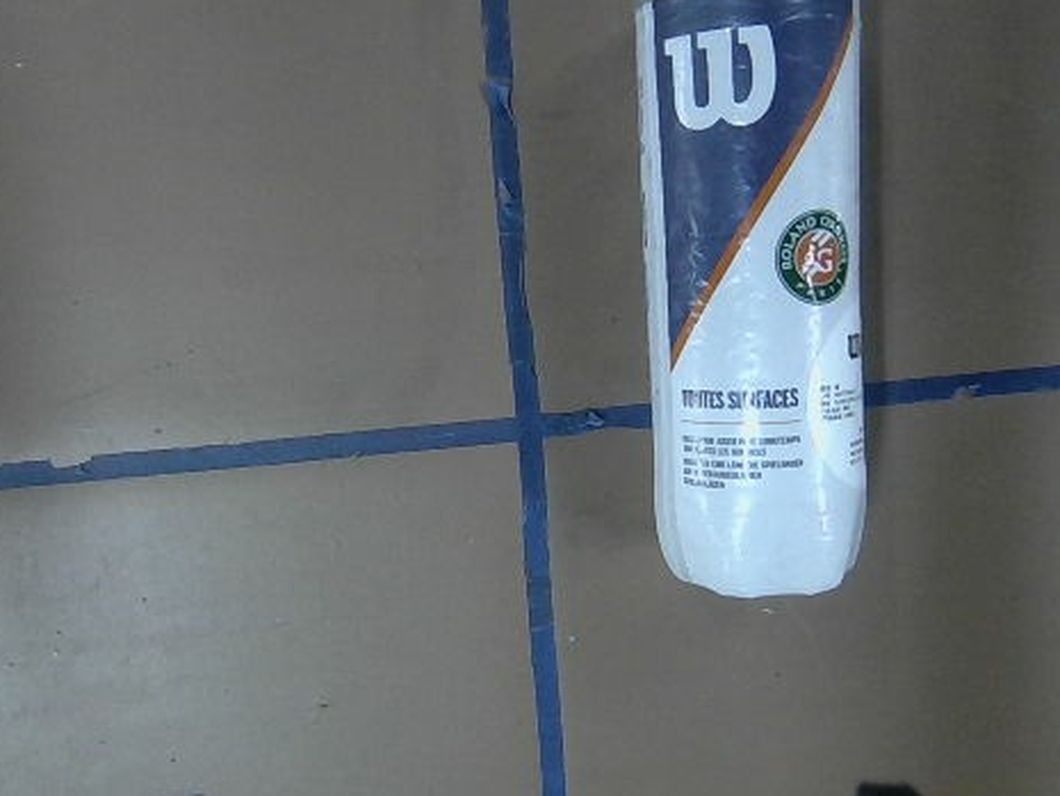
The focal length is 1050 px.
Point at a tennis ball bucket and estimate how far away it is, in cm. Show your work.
Location: (753, 272)
Endpoints: (646, 272), (860, 270)
Apparent size = √((860 − 646)² + (272 − 270)²) = 214 px
Actual size ≈ 7.1 cm
Depth = focal length × actual size ÷ apparent size = 1050 × 7.1 ÷ 214 = 34.8 cm
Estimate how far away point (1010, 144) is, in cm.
41.3
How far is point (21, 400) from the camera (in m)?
0.414
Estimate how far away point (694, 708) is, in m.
0.447
